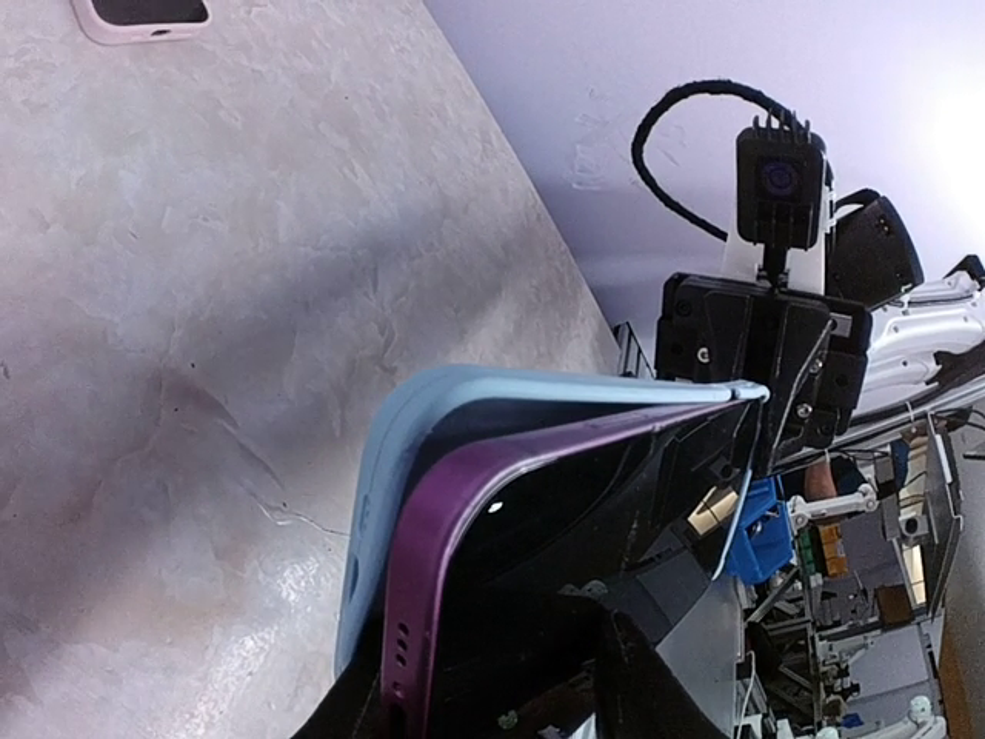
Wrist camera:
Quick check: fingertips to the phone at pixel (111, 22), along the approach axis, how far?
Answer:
150 millimetres
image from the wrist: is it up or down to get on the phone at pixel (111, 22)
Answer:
Up
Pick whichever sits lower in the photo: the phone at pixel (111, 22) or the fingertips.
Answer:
The fingertips
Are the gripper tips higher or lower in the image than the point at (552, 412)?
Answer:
Lower
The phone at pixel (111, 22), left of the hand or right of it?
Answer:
Left
